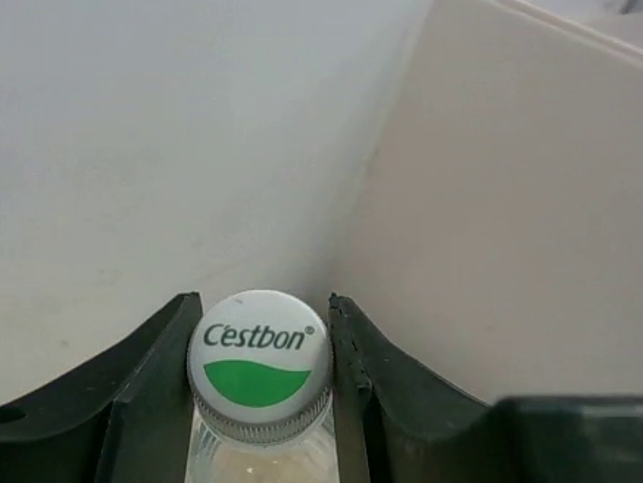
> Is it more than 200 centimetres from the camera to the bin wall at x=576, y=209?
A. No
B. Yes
A.
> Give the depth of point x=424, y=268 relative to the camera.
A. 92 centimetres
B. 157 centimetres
A.
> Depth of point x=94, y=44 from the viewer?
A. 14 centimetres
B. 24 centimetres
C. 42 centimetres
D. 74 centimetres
C.
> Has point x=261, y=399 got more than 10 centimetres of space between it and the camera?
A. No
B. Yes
B.
